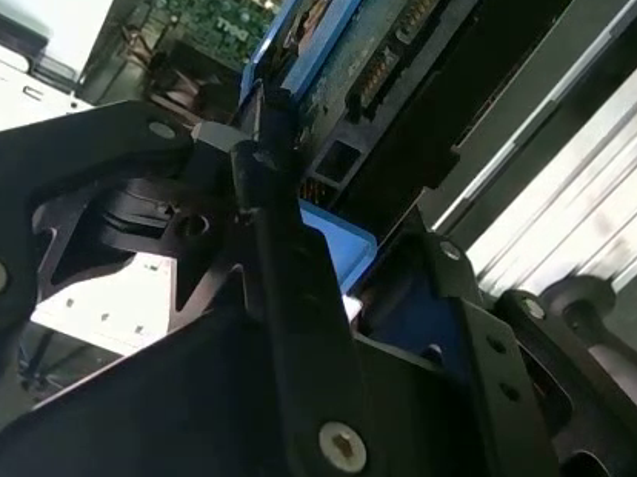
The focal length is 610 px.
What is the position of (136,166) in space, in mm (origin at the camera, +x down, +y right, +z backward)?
(-12, -30, -98)

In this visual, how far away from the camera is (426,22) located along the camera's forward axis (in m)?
0.109

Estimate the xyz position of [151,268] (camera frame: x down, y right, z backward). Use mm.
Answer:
(31, -172, -627)

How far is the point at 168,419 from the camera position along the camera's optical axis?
6.8 centimetres

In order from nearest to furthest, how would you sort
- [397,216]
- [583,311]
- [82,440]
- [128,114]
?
1. [82,440]
2. [128,114]
3. [397,216]
4. [583,311]

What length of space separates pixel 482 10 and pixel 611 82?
0.263 metres

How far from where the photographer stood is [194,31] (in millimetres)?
460

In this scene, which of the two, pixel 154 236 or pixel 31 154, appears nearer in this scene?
pixel 31 154

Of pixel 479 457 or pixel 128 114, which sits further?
pixel 128 114

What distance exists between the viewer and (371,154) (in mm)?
122

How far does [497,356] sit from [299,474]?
4.5cm

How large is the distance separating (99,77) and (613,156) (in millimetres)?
447

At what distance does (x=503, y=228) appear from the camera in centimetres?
60.7

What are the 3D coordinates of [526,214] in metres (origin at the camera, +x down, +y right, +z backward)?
(-0.024, 0.199, -0.597)

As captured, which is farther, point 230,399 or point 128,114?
point 128,114

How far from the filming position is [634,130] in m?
0.544

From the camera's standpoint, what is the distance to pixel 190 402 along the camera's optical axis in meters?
0.071

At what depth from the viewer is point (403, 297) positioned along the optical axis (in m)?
0.123

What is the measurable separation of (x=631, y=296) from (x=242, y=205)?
6.546 feet

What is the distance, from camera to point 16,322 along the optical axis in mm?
65

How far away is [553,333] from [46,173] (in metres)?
0.092

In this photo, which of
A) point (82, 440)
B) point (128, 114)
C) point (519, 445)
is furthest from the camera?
point (128, 114)

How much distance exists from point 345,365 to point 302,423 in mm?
12
